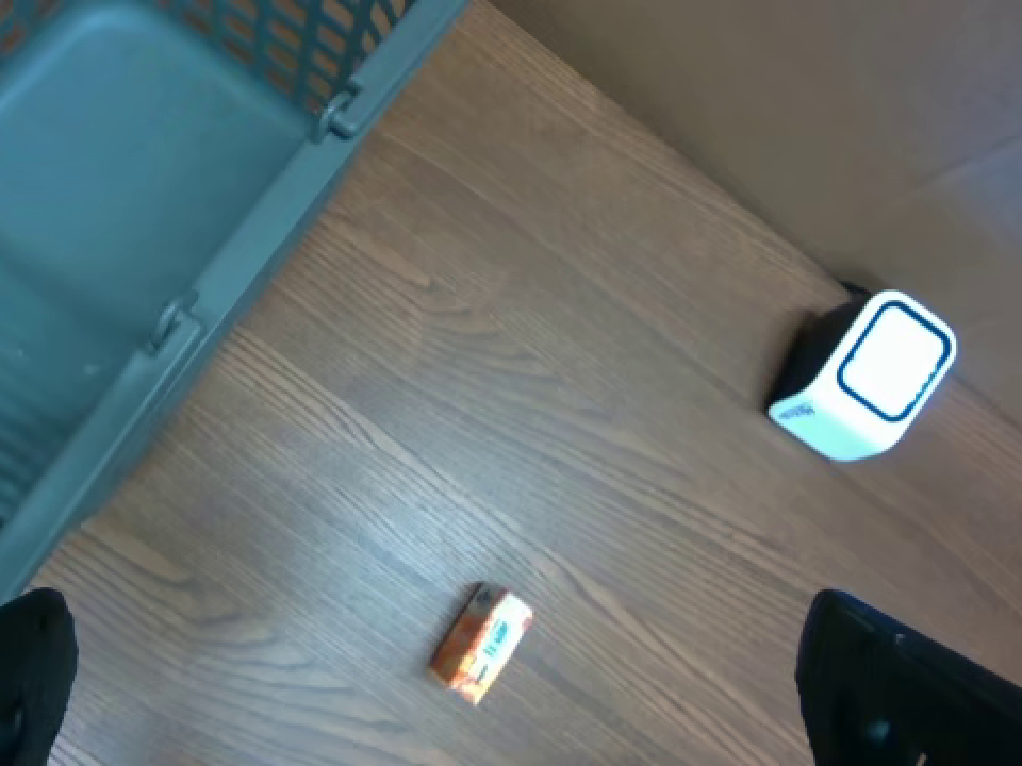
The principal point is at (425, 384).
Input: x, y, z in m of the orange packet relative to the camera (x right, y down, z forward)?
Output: (0.047, 0.160, 0.470)
